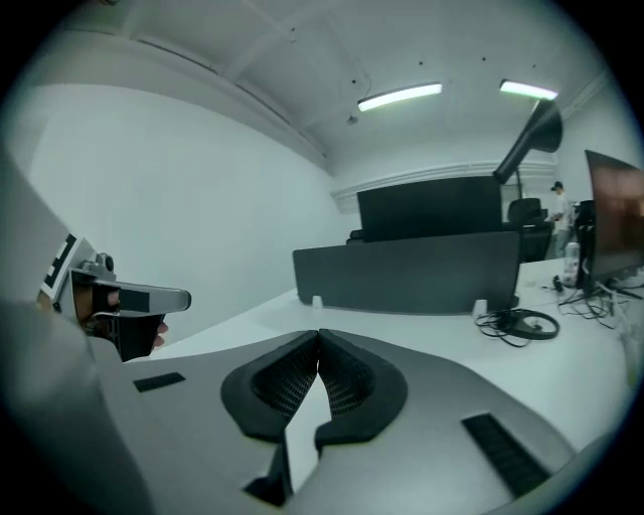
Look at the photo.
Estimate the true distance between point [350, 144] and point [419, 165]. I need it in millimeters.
Approximately 1610 mm
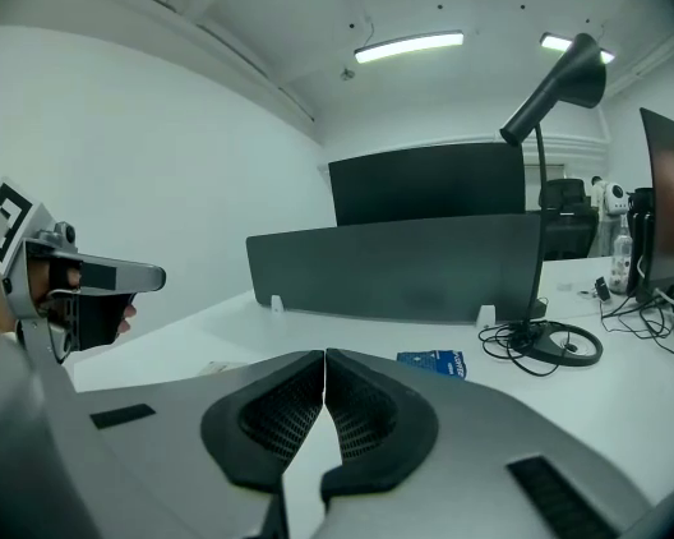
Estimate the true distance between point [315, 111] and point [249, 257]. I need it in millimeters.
Approximately 3819 mm
